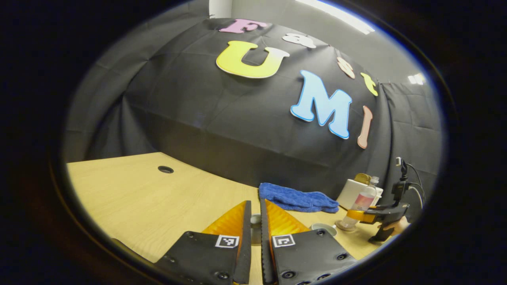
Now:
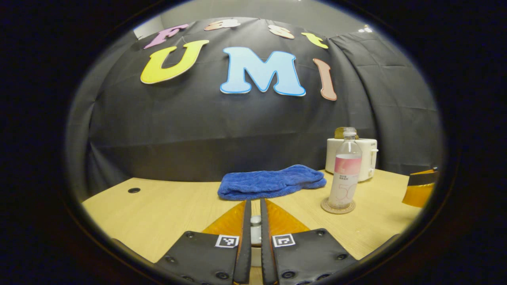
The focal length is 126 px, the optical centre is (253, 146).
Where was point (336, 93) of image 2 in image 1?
[368, 142]
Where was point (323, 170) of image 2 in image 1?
[336, 201]
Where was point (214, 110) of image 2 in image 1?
[279, 125]
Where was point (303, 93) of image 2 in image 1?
[347, 137]
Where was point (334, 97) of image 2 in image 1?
[365, 146]
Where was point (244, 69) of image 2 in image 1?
[313, 99]
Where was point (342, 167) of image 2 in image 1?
[362, 201]
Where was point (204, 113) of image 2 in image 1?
[269, 124]
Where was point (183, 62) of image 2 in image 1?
[264, 67]
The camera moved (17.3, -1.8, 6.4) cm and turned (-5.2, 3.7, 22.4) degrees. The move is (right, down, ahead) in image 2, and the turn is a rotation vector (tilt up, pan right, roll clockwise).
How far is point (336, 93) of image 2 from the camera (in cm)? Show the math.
Same point in image 1: (368, 142)
Lens distortion: too large to triangulate
Estimated depth ≈ 55.9 cm
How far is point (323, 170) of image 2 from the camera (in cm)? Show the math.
Same point in image 1: (336, 201)
Lens distortion: too large to triangulate
Estimated depth ≈ 56.0 cm
